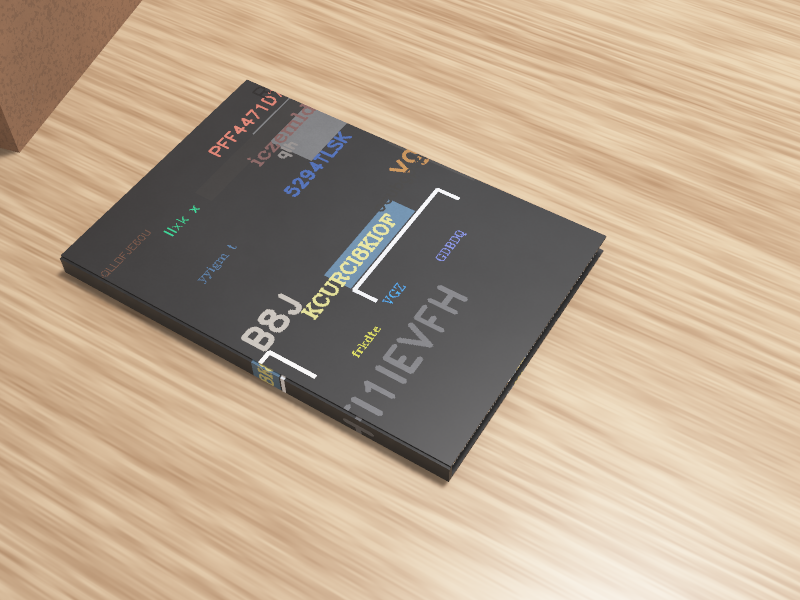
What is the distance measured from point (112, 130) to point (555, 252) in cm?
21.4

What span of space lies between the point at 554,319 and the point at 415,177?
0.09 m

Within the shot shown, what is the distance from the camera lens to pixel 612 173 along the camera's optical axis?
1.589ft

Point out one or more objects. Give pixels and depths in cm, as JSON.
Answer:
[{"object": "book", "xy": [341, 271], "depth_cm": 43.9}]

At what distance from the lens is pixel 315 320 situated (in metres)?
0.42

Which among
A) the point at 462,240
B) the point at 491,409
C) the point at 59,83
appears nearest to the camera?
the point at 491,409

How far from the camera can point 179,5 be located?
561 mm

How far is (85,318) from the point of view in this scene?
43.9 centimetres

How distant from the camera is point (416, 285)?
1.424ft

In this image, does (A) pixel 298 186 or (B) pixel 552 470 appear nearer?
(B) pixel 552 470

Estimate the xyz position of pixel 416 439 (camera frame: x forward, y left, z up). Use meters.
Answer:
(0.391, -0.006, -0.050)

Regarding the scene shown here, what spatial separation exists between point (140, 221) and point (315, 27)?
154 millimetres

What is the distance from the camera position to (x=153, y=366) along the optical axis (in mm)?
424

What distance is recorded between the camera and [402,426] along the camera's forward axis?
0.39 meters

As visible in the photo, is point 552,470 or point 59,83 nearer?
point 552,470

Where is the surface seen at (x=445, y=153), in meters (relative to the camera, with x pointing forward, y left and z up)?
(0.493, -0.021, 0.066)

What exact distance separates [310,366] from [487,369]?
6.7cm

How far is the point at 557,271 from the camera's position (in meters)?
0.44
